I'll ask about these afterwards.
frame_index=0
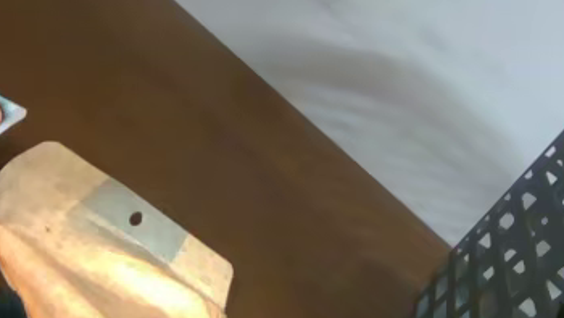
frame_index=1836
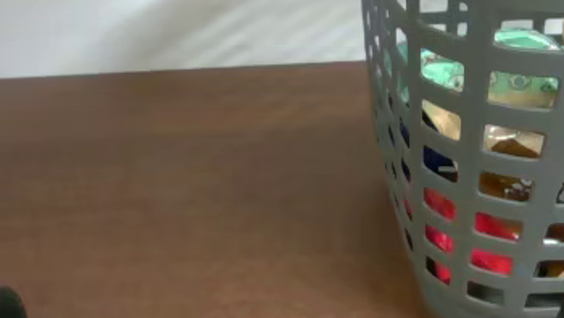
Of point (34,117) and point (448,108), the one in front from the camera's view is point (448,108).
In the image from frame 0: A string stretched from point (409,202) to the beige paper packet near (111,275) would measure 0.45 m.
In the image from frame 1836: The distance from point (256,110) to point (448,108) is 0.34 m.
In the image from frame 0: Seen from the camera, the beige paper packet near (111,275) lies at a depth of 0.26 m.
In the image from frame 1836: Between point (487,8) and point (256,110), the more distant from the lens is point (256,110).
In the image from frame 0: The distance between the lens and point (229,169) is 0.46 m.
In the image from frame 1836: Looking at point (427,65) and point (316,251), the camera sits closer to point (427,65).
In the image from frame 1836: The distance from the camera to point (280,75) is 0.60 m.
